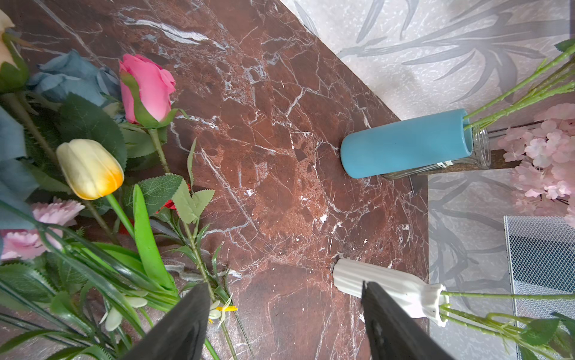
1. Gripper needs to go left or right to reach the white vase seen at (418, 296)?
Right.
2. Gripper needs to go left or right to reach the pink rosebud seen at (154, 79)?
Left.
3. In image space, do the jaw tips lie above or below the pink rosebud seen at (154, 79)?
In the shot, the jaw tips are below the pink rosebud seen at (154, 79).
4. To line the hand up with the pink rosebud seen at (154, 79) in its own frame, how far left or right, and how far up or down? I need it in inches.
Shift 5 inches left and 3 inches up.
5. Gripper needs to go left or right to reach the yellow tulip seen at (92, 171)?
Left.
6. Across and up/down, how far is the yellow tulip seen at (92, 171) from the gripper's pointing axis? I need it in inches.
Left by 6 inches, then up by 1 inch.
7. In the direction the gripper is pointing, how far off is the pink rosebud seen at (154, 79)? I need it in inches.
Roughly 5 inches.
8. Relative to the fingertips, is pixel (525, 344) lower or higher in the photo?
Pixel (525, 344) is lower in the photo.
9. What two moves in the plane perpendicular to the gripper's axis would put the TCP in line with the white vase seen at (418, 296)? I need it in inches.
The gripper should go 8 inches right and 8 inches down.
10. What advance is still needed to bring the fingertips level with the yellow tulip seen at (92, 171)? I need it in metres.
Roughly 0.08 metres.
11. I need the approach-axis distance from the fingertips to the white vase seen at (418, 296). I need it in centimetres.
Roughly 13 centimetres.
